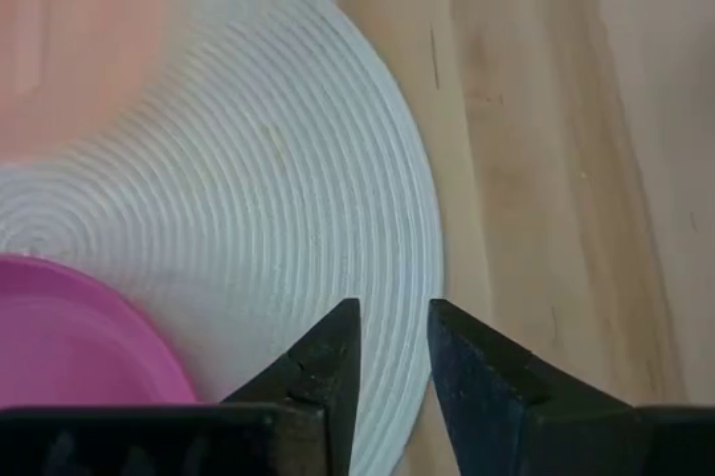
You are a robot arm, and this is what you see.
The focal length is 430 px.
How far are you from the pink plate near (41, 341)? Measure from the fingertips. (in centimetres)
16.3 cm
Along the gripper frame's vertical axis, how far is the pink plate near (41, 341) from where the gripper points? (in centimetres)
down 4.7 cm
